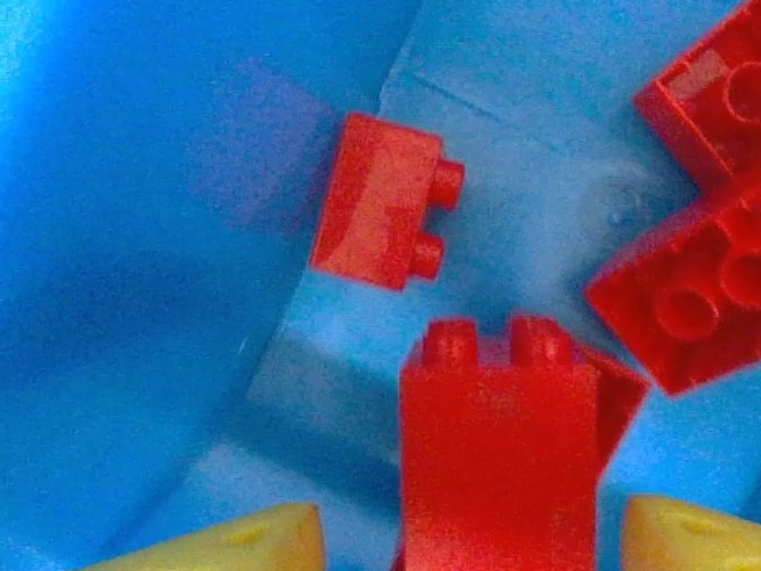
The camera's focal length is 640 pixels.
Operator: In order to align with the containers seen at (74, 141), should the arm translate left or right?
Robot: I'm going with left.
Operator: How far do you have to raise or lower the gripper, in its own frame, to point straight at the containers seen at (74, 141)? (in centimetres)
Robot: A correction of 6 cm up.
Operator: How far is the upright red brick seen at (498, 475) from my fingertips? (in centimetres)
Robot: Distance is 1 cm.
